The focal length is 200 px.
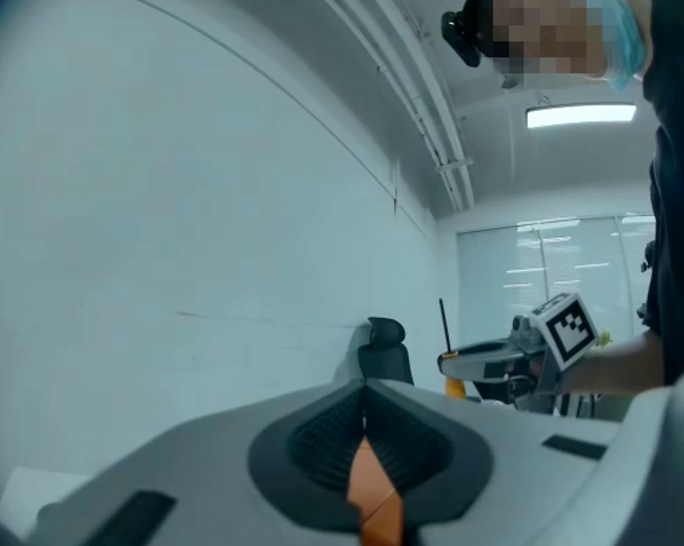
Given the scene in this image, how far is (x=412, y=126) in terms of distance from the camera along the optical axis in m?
2.235

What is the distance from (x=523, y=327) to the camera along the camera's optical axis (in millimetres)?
197

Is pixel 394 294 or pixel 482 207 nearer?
pixel 394 294

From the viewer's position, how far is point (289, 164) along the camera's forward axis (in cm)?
85.7

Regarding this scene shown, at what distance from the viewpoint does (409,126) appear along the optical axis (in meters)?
2.239

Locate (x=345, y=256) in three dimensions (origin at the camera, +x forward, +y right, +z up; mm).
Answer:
(1096, 17, 88)

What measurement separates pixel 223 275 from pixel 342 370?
2.380 feet

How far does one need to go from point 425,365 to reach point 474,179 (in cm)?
263.3

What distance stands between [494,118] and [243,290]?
10.458 ft

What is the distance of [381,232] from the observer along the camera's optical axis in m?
1.422

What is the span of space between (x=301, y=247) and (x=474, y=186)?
2791mm

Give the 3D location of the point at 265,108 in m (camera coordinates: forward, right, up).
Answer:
(0.754, -0.362, 0.737)

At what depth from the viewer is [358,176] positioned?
126.6cm

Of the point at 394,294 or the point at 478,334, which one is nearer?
the point at 394,294

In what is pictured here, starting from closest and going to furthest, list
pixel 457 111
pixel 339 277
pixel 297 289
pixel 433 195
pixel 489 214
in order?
pixel 297 289 < pixel 339 277 < pixel 457 111 < pixel 489 214 < pixel 433 195

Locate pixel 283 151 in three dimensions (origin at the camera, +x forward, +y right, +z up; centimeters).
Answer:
(83.6, -27.2, 54.9)

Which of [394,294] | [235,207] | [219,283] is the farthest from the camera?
[394,294]

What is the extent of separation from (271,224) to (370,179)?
0.910m

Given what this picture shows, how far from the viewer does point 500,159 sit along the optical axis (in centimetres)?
219.2

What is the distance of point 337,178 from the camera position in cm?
110.6

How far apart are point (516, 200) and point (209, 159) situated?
121.59 inches

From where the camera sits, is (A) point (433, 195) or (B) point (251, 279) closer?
(B) point (251, 279)

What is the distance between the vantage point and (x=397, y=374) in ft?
3.601
